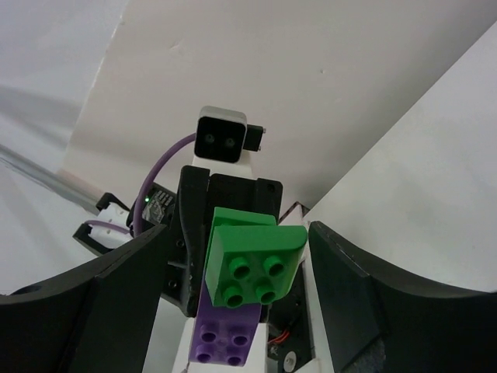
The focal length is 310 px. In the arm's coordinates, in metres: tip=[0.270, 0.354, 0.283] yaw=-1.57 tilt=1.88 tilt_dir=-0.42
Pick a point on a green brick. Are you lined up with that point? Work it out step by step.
Green brick: at (254, 259)
Spot straight below the gripper: (239, 228)
Gap right in the image ≈ 0.005 m
Gap up in the image ≈ -0.029 m
Image right, in the arm's axes = (cos(yaw), sin(yaw)) = (cos(-1.57), sin(-1.57)) = (0.001, -1.000)
Image up, in the arm's axes = (-sin(yaw), cos(yaw)) = (1.000, 0.001)
Move = gap right × image right + gap up × image up = 0.005 × (0.001, -1.000) + (-0.029) × (1.000, 0.001) = (-0.029, -0.005) m
Target = tip + move = (0.270, 0.354) + (-0.029, -0.005) = (0.241, 0.349) m
Distance to move = √((-0.029)² + (-0.005)²) = 0.029 m
Lined up (within 0.02 m)? 0.029 ≥ 0.02, so no
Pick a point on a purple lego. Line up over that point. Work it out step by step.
Purple lego: at (223, 330)
Spot straight below the gripper: (239, 228)
Gap right in the image ≈ -0.042 m
Gap up in the image ≈ -0.018 m
Image right, in the arm's axes = (cos(yaw), sin(yaw)) = (cos(-1.57), sin(-1.57)) = (0.001, -1.000)
Image up, in the arm's axes = (-sin(yaw), cos(yaw)) = (1.000, 0.001)
Move = gap right × image right + gap up × image up = -0.042 × (0.001, -1.000) + (-0.018) × (1.000, 0.001) = (-0.018, 0.042) m
Target = tip + move = (0.270, 0.354) + (-0.018, 0.042) = (0.252, 0.396) m
Distance to move = √((-0.018)² + 0.042²) = 0.046 m
Already lined up (within 0.02 m)? 0.046 ≥ 0.02, so no
